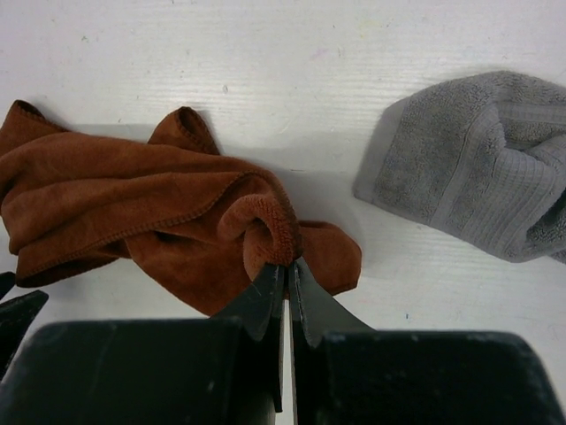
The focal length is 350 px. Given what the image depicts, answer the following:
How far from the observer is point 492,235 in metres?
0.220

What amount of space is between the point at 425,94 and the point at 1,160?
1.114ft

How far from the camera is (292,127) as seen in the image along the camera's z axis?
0.852 feet

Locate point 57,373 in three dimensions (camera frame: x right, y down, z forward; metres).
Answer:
(-0.021, 0.014, 0.031)

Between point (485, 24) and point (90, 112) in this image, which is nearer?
point (485, 24)

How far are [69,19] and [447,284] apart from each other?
0.368 metres

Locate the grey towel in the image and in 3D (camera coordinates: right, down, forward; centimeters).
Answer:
(482, 173), at (11.5, -2.7, 20.7)

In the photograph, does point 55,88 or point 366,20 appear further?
point 55,88

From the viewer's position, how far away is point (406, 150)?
0.236 metres

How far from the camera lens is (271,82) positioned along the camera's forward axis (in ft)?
0.837

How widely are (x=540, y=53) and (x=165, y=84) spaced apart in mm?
261

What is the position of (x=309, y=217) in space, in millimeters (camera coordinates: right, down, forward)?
(15, -1, 273)

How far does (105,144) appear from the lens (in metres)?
0.272

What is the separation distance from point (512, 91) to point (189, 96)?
0.223 meters

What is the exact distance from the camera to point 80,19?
281 millimetres

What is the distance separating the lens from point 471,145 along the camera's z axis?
203 millimetres

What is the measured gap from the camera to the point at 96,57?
285 mm

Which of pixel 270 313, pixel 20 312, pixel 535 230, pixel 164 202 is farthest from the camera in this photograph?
pixel 20 312
